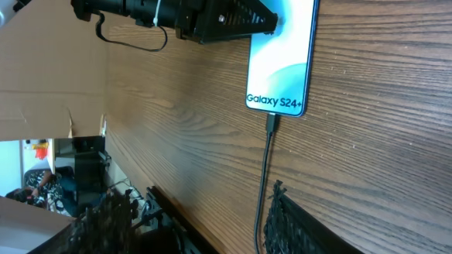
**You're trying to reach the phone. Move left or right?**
Right.

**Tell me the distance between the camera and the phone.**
11.1 inches.

